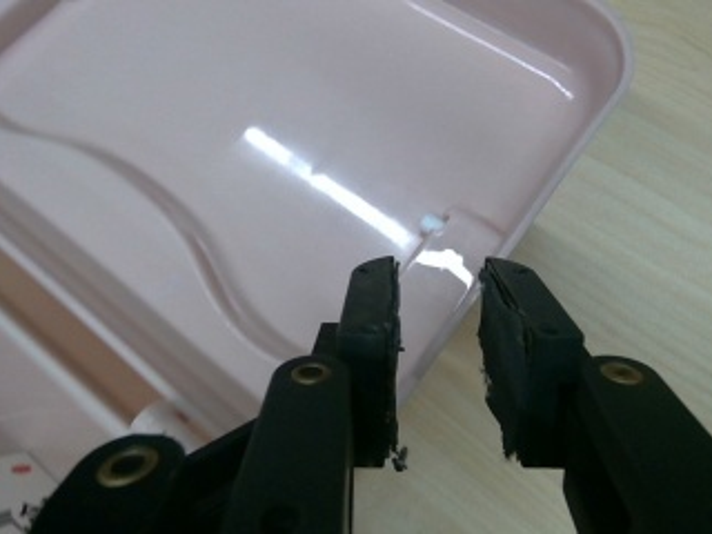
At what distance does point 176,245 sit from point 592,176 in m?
0.187

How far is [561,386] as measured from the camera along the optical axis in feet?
0.242

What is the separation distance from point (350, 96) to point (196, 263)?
7.2cm

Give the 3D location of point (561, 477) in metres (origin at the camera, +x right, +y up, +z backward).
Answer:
(0.091, -0.093, -0.205)

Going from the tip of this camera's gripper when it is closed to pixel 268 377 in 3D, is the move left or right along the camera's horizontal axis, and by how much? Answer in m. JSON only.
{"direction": "left", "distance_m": 0.040}

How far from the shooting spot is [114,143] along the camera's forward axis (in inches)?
6.61

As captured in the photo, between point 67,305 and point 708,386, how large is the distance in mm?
243

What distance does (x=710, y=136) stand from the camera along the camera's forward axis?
214 millimetres

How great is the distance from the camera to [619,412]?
0.061 metres

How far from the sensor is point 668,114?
0.220 m

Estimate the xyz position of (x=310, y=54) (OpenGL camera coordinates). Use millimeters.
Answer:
(-15, 72, -166)

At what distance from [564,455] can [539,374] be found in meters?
0.014

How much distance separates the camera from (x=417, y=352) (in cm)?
10.5

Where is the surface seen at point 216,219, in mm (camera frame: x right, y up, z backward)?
(-43, 15, -154)

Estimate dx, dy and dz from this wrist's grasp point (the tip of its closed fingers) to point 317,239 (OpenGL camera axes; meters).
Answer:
(-0.030, 0.017, -0.038)

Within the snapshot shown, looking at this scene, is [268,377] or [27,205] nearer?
[268,377]

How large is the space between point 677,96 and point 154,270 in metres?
0.241

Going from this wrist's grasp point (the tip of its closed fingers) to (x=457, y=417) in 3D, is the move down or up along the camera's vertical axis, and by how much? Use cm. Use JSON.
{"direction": "down", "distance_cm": 6.1}

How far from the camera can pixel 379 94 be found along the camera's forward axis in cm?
15.8

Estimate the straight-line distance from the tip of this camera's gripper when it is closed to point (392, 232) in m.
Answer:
0.039

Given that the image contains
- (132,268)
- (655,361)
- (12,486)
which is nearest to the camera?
(132,268)

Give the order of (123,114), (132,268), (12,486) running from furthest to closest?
(12,486) → (123,114) → (132,268)

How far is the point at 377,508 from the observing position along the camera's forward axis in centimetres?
22.1

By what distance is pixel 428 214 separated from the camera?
145mm

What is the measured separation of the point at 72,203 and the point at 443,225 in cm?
11.3

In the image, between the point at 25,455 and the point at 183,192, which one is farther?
the point at 25,455
